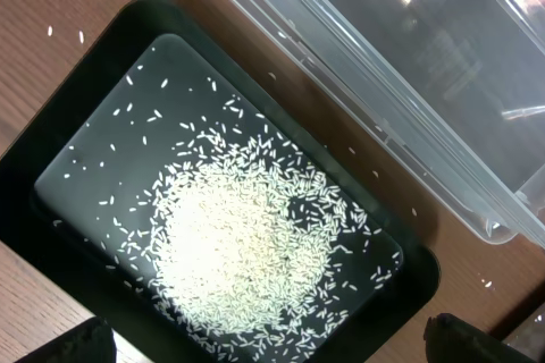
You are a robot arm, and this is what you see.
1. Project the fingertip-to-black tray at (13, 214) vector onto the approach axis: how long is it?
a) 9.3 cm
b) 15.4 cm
b)
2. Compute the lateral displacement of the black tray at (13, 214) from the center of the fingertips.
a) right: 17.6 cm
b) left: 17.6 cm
b)
